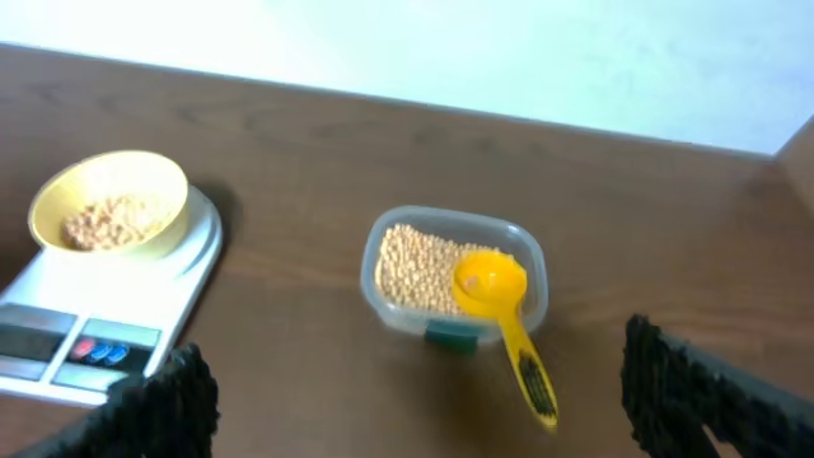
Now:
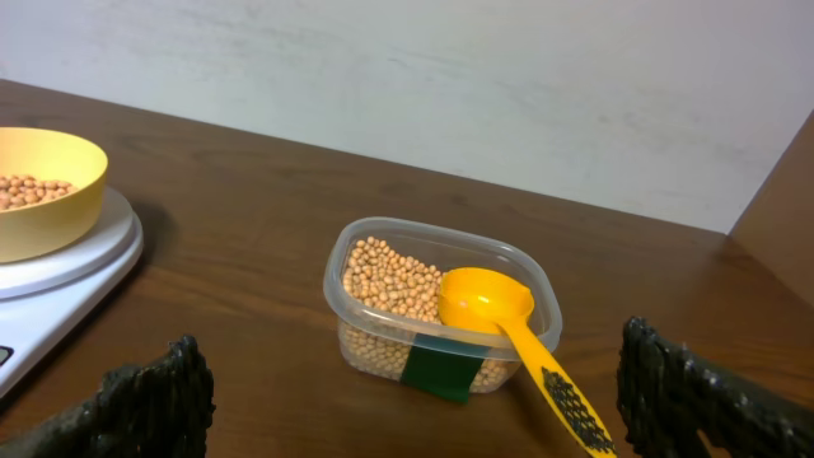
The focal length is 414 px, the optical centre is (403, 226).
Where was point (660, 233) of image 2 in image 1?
[694, 163]
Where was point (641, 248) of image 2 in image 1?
[667, 185]
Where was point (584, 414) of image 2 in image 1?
[543, 388]
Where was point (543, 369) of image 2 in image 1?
[520, 350]
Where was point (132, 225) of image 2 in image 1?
[212, 219]
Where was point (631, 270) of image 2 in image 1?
[648, 212]
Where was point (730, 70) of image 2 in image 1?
out of view
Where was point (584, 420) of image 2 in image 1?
[541, 393]
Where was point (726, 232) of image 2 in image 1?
[772, 153]
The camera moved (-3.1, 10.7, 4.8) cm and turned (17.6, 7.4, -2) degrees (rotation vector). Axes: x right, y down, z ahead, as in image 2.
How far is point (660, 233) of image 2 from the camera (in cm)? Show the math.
In image 1: (694, 163)
Lens distortion: small
Corrected for the turn = (694, 163) rotated by (-17.6, -7.4, 2) degrees = (621, 300)
Disparity in y = 300 - 233 = 67 px
Pixels from centre = 300 - 226 = 74 px
Depth = (focal length · move down - pixels from centre · move ahead) / disparity = (414 · 10.7 - 74 · 4.8) / 67 = (4429.8 - 355.2) / 67 = 4074.6 / 67 = 60.8 cm
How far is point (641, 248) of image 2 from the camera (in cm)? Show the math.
In image 1: (667, 185)
Lens distortion: small
Corrected for the turn = (667, 185) rotated by (-17.6, -7.4, 2) degrees = (600, 320)
Disparity in y = 320 - 248 = 72 px
Pixels from centre = 320 - 226 = 94 px
Depth = (focal length · move down - pixels from centre · move ahead) / disparity = (414 · 10.7 - 94 · 4.8) / 72 = (4429.8 - 451.2) / 72 = 3978.6 / 72 = 55.3 cm
